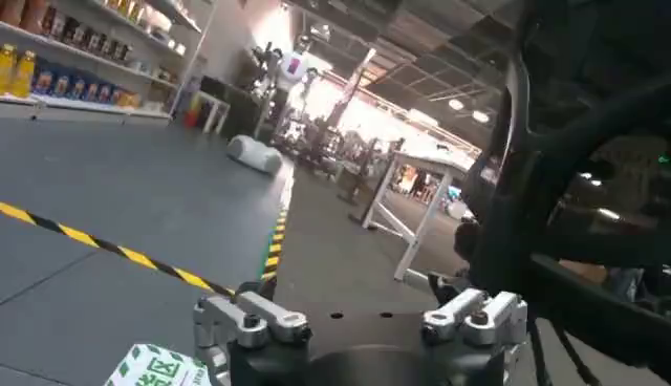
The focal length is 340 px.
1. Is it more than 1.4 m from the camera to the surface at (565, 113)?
No
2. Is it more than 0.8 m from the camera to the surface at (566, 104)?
No
